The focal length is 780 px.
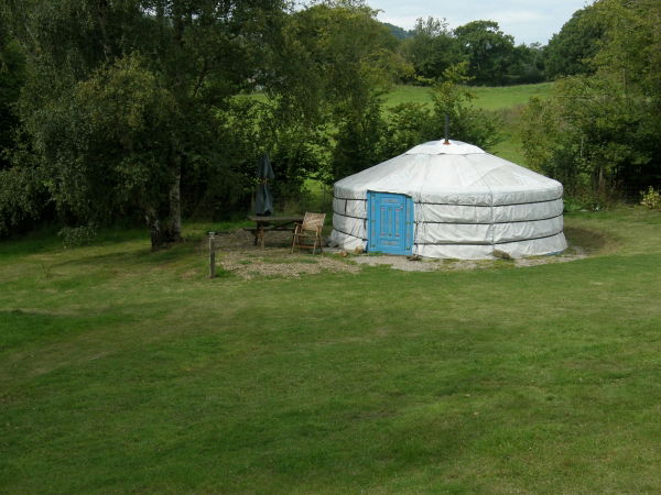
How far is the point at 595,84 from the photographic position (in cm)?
2420

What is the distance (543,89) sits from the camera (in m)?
42.7

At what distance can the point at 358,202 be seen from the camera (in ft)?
55.4

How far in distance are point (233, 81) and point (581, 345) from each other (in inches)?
424

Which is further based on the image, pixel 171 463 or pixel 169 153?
pixel 169 153

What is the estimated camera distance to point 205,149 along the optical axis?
54.1 feet

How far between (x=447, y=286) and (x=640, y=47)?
466 inches

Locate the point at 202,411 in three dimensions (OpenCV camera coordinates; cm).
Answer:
(-117, 150, 707)

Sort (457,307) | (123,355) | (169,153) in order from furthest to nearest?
1. (169,153)
2. (457,307)
3. (123,355)

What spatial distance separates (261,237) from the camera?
55.7ft

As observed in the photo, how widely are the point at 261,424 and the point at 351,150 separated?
54.2 ft

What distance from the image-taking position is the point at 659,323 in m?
9.26

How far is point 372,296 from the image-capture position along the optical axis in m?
12.1

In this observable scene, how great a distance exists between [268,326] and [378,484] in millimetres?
5214

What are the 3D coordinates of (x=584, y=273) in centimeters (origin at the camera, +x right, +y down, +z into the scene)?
(432, 44, 1320)

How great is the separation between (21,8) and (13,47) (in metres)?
6.76

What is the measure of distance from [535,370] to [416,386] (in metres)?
1.24

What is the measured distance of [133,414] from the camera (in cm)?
710

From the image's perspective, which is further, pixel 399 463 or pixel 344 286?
pixel 344 286

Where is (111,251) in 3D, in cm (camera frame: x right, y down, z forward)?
(-534, 9, 1895)

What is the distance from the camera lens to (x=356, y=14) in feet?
136

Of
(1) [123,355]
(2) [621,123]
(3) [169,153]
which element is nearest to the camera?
(1) [123,355]

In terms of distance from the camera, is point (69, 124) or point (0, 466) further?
point (69, 124)
